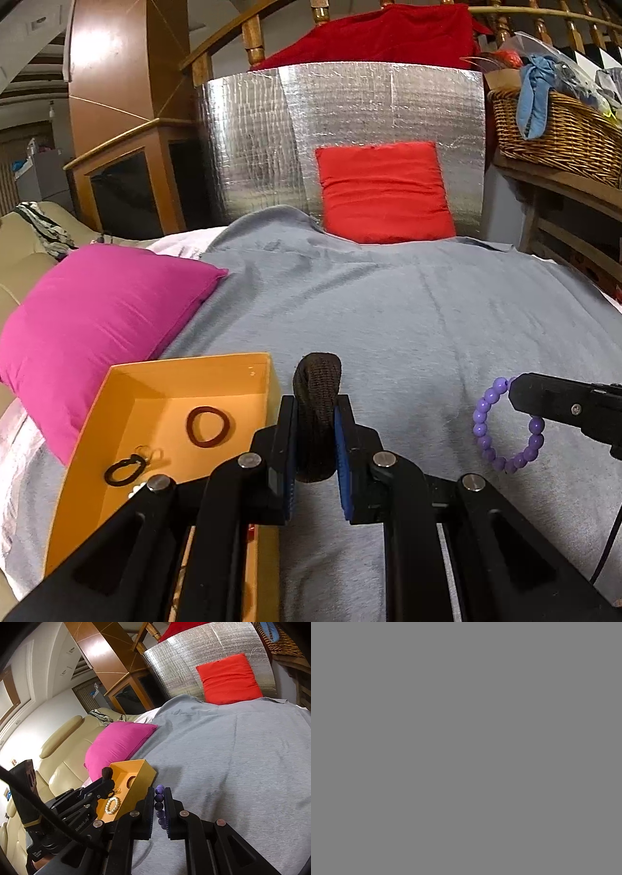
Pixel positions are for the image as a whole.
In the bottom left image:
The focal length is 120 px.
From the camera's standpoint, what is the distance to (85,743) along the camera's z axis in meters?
0.757

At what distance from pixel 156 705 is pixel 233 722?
779 millimetres

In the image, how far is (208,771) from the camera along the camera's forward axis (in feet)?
0.905

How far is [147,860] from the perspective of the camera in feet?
0.587

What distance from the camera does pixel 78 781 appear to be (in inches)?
25.11

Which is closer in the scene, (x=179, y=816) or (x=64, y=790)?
(x=179, y=816)

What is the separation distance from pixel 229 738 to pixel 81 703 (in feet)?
16.192

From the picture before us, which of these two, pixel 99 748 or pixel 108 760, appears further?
pixel 99 748

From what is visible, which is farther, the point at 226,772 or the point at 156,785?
the point at 156,785

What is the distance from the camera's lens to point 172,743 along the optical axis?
18.55 inches

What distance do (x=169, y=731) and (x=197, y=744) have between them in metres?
0.213

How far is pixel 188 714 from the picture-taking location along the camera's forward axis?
547 mm

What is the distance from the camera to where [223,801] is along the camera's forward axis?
0.647 feet

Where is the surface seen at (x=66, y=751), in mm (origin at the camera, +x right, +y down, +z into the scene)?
(-704, -62, 719)

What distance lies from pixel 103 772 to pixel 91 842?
0.144m

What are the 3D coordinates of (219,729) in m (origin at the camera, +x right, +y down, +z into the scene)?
(0.223, -0.104, 0.375)

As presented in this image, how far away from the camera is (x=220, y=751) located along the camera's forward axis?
30.1 centimetres
